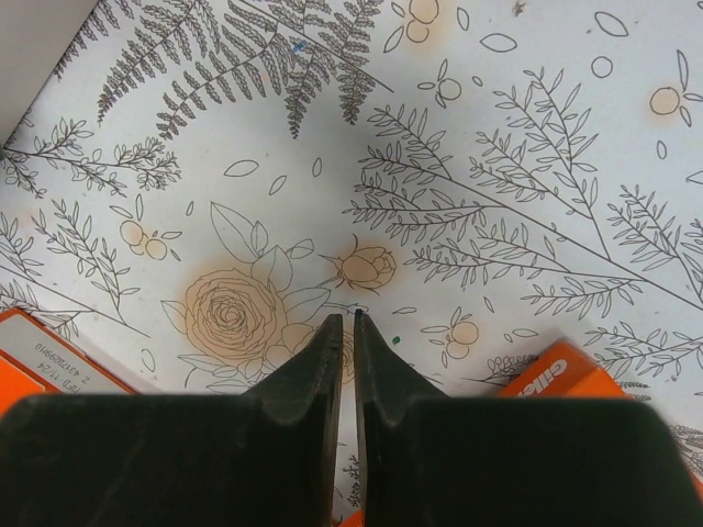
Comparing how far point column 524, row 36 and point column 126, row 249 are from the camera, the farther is point column 126, row 249.
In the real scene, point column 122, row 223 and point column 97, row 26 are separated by 64 mm, point to point.
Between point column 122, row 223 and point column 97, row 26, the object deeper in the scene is point column 122, row 223.
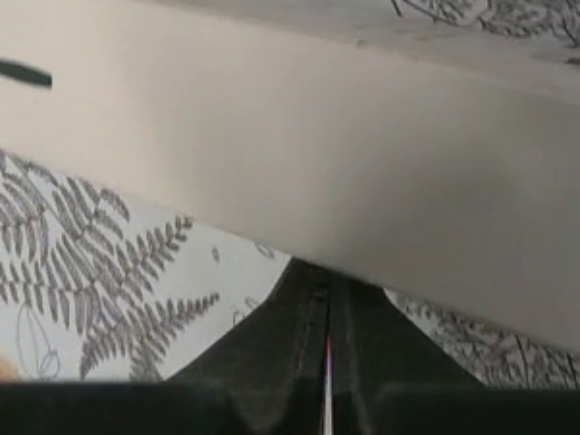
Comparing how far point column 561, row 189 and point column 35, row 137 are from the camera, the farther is point column 35, row 137.
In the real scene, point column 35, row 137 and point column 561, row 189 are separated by 90 mm, point to point.
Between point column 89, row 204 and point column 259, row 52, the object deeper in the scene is point column 89, row 204.
